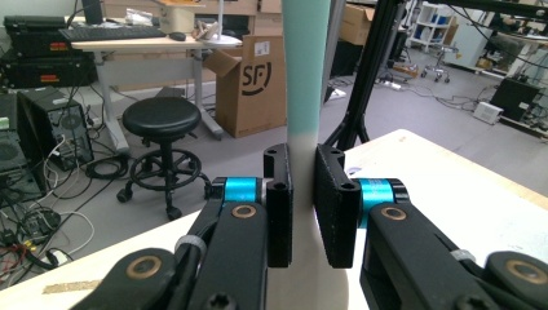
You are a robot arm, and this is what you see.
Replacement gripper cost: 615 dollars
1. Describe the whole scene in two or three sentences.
A black gripper with blue parts is in the foreground, above a light-coloured work surface in a cluttered lab or workshop. Behind it are a round black stool, a cardboard box, a desk with a keyboard, and computer equipment. Many loose cables lie on the grey floor.
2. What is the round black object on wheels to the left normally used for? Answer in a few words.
Sitting on.
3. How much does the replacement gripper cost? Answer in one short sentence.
The replacement gripper costs 615 dollars.
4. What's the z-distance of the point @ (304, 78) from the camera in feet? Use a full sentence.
Looking through the camera, the point @ (304, 78) is about 0.3 ft away.
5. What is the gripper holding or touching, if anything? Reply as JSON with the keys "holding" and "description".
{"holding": true, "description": "a tall upright object, pale green at the top and whitish lower down, between the two black jaws"}
